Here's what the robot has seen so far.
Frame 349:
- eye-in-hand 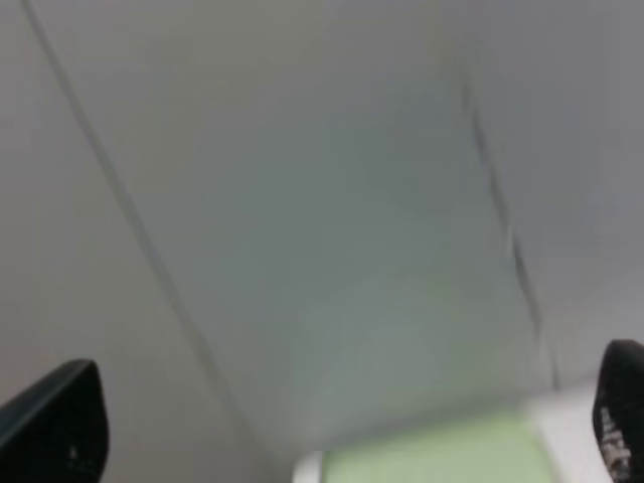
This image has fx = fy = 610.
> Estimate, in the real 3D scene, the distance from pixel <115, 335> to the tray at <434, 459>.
36.7 centimeters.
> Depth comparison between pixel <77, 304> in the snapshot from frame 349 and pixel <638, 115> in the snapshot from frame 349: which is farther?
Pixel <77, 304> in the snapshot from frame 349.
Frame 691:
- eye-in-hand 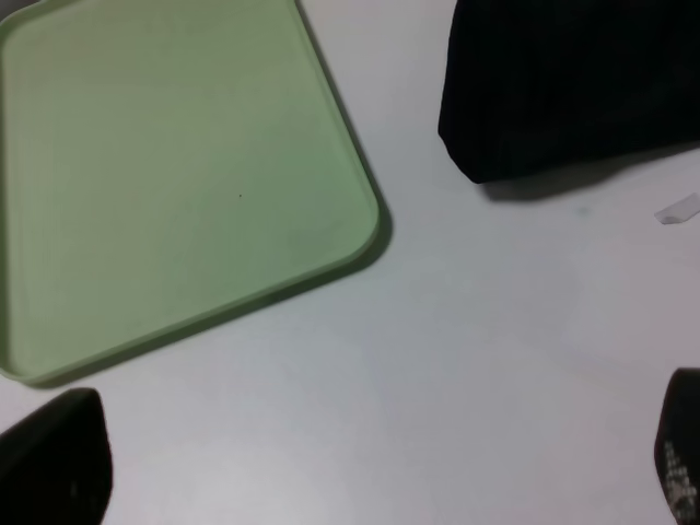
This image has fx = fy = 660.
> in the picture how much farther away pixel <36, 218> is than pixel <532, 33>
6.9 centimeters.
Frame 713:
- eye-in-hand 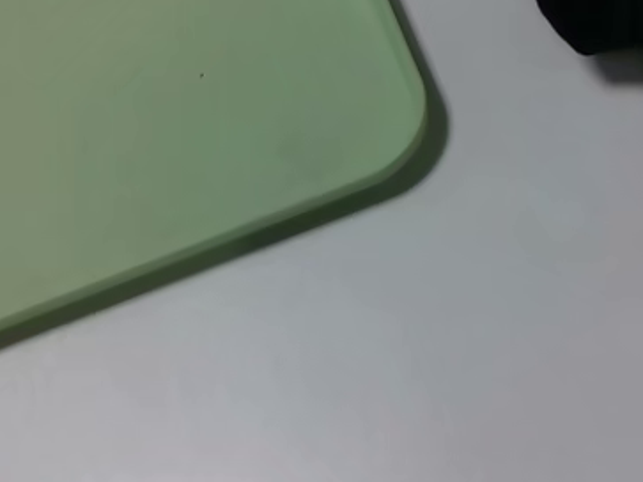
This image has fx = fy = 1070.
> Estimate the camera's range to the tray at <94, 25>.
46.2 centimeters.
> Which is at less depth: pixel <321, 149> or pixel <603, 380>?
Pixel <603, 380>.
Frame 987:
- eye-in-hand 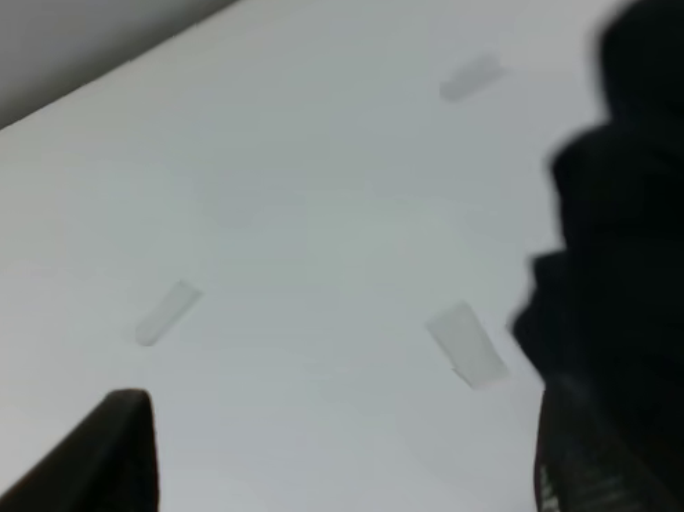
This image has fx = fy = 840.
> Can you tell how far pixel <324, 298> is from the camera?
31.0 centimeters.
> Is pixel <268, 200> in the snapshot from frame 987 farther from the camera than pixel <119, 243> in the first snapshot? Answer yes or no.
No.
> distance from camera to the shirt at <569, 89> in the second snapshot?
39.5 centimeters.
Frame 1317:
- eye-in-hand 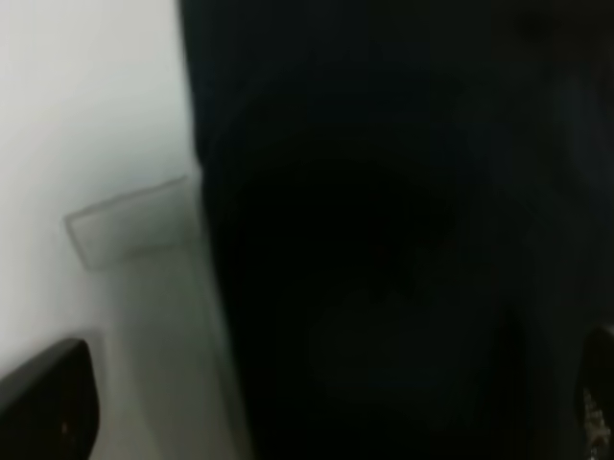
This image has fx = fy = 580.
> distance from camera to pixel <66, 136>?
10.9 centimeters.
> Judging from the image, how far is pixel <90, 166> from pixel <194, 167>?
2.1 centimeters.
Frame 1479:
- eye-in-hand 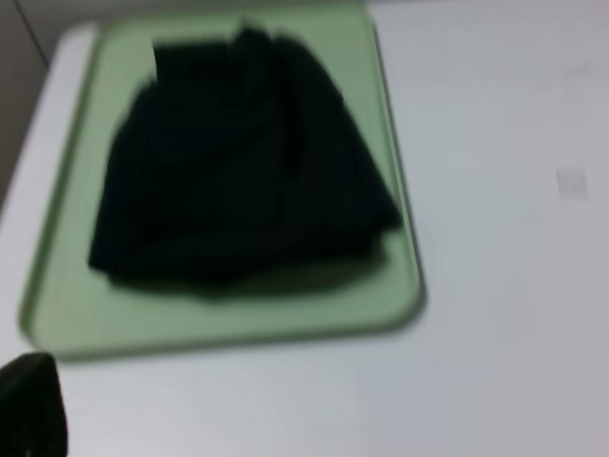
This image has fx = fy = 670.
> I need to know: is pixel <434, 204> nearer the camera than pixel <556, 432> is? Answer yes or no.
No.
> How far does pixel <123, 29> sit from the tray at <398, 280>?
37.4 centimeters.
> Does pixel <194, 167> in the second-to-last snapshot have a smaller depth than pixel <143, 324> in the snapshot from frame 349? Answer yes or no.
Yes.
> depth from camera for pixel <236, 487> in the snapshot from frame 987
27.2 centimeters.
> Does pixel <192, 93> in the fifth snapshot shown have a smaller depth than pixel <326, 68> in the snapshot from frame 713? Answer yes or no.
Yes.
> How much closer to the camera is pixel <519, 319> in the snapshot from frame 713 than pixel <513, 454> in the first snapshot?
27.0 centimeters.
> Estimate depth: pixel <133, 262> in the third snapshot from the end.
33.1 centimeters.
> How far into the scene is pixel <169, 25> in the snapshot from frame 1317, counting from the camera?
12.1 centimeters.
